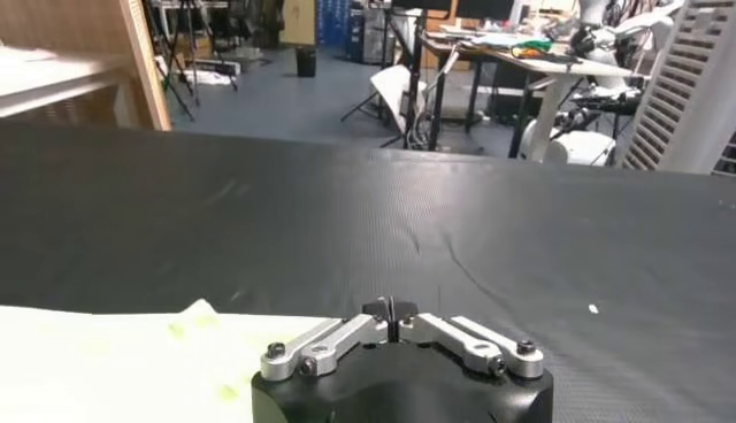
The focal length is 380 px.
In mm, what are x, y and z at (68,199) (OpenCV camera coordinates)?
(-277, -17, 344)

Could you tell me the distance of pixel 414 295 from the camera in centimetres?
26.1

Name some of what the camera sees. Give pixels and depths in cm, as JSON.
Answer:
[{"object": "shirt", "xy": [115, 358], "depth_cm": 20.0}]

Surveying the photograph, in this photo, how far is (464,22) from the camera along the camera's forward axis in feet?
12.858

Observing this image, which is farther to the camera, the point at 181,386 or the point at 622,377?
the point at 622,377

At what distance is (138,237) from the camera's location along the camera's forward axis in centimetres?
30.1

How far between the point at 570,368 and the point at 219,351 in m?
0.200

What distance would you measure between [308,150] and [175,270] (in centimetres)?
24.9

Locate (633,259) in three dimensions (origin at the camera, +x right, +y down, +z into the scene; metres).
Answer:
(0.219, 0.035, 0.313)

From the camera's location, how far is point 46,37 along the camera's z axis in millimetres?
1192

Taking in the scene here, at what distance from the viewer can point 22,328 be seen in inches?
8.38

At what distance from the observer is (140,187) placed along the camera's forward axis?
1.216 ft

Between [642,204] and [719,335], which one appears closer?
[719,335]

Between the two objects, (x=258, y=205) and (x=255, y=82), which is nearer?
(x=258, y=205)

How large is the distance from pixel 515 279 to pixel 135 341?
0.828 ft

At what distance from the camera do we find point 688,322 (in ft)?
0.831

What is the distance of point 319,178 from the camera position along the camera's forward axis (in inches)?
16.17

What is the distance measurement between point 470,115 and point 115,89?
2771mm
